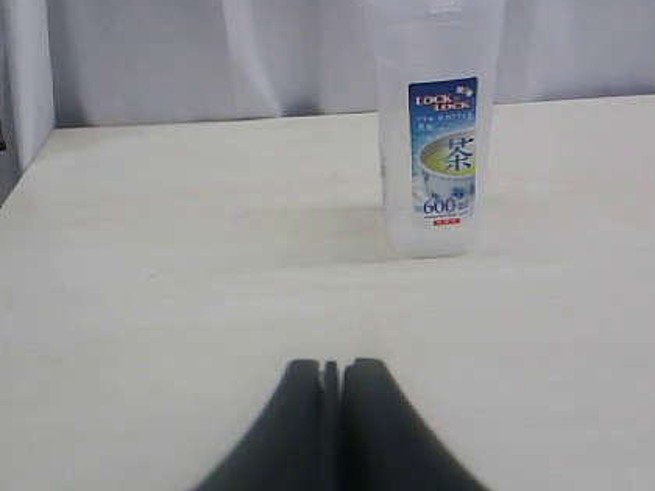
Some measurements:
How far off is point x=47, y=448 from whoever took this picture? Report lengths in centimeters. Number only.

37.3

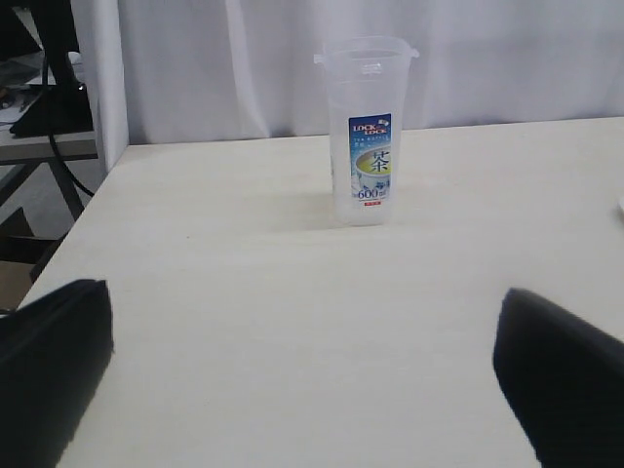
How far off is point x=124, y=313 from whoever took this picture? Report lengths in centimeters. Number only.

39.9

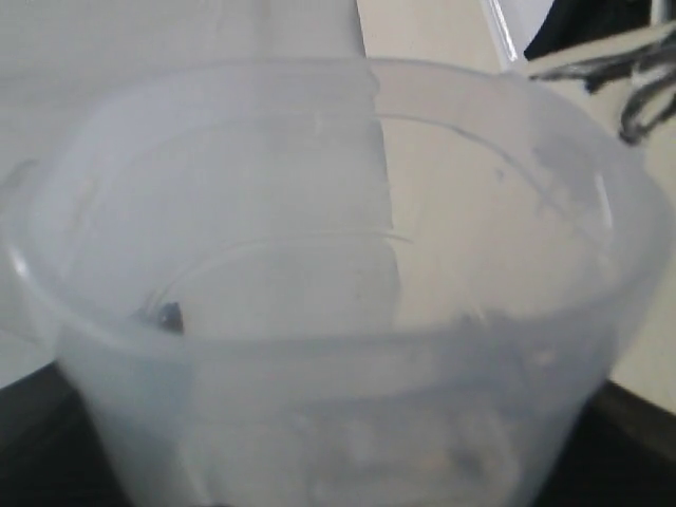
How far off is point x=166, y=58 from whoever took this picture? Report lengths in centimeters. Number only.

51.1

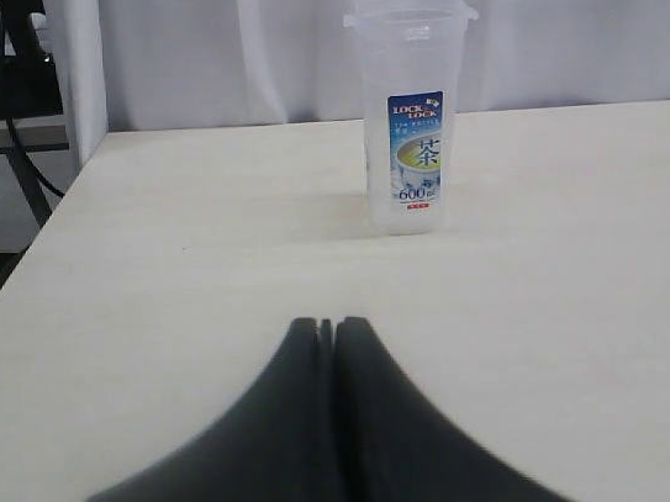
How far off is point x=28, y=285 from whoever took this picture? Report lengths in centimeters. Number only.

45.8

